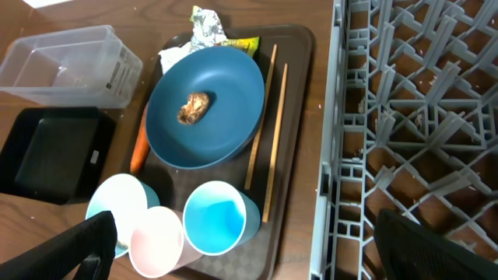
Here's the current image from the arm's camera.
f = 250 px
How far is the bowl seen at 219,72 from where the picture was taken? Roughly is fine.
Around 43cm

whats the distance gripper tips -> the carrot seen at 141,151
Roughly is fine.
Around 38cm

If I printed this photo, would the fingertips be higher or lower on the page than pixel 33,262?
Higher

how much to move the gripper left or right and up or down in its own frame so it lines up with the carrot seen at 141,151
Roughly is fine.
Left by 18cm; down by 13cm

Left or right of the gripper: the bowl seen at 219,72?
Left

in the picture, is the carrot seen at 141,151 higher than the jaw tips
Yes

